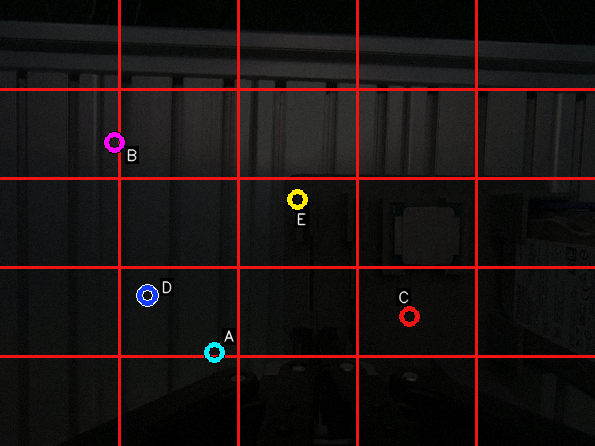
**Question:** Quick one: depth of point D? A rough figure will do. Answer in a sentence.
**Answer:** I'd estimate 29 centimeters.

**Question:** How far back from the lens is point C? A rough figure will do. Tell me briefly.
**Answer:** Approximately 28 centimeters.

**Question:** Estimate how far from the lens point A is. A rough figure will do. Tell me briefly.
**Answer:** Maybe 29 centimeters.

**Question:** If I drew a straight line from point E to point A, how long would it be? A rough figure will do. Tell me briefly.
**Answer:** Around 14 centimeters.

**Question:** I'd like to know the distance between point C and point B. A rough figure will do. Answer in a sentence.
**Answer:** It comes to 27 centimeters.

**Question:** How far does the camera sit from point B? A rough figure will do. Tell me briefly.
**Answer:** Somewhere near 28 centimeters.

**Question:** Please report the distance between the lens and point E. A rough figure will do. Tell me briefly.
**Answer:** Approximately 26 centimeters.

